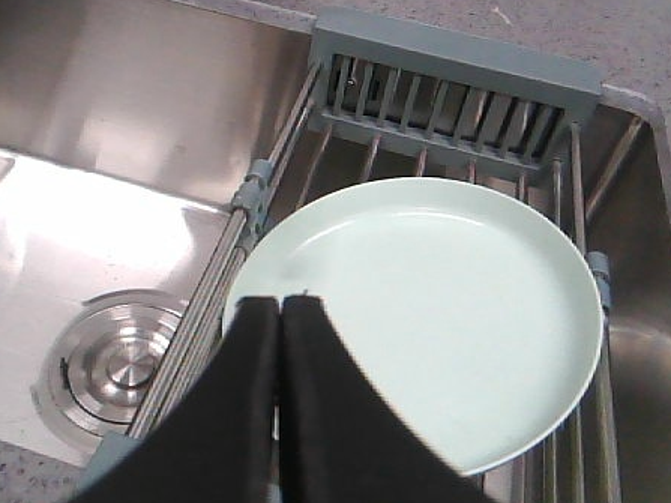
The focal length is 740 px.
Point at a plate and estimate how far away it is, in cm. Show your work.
Pixel: (461, 301)
Edges: (293, 214), (581, 393)
Size in the image = √((581 − 293)² + (393 − 214)²) = 339 px
True size ≈ 17.8 cm
Distance = focal length × true size / size in the image = 740 × 17.8 / 339 = 38.9 cm
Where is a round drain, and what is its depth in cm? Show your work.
Pixel: (101, 361)
Edges: (64, 438), (139, 289)
Size in the image = √((139 − 64)² + (438 − 289)²) = 167 px
True size ≈ 12.5 cm
Distance = focal length × true size / size in the image = 740 × 12.5 / 167 = 55.4 cm
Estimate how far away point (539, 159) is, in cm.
51.7
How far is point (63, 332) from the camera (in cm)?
55.3
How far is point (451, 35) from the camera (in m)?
0.513
